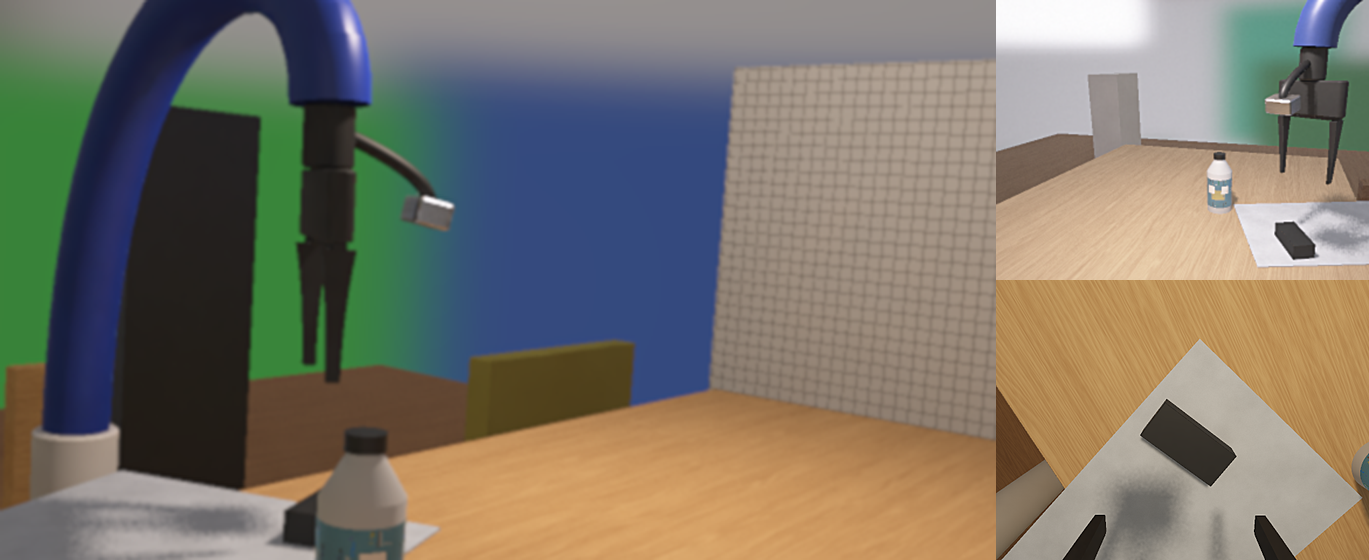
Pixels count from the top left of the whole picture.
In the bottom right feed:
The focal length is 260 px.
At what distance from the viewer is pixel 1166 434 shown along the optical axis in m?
0.25

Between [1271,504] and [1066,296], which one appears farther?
[1271,504]

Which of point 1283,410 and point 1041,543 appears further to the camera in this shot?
point 1041,543

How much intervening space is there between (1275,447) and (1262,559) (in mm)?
142

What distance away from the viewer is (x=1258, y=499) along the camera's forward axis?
0.985 feet

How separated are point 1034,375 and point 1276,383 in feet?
0.84

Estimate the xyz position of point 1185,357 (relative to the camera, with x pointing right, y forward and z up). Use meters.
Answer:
(0.003, 0.267, 0.064)

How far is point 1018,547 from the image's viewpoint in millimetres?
311

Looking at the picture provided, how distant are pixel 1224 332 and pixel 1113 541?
10.70 inches

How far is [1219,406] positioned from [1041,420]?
0.20 meters

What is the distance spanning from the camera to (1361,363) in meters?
0.27

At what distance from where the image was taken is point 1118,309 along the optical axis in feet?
0.85

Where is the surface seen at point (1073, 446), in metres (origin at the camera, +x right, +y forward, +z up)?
(-0.122, 0.288, -0.030)

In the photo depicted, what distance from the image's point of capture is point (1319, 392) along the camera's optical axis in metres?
0.28

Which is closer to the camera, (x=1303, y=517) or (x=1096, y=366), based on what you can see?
(x=1096, y=366)

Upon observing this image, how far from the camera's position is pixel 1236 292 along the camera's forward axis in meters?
0.26

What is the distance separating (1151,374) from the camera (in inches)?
10.73

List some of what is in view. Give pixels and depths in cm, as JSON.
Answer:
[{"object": "block", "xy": [1188, 442], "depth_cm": 25.5}]
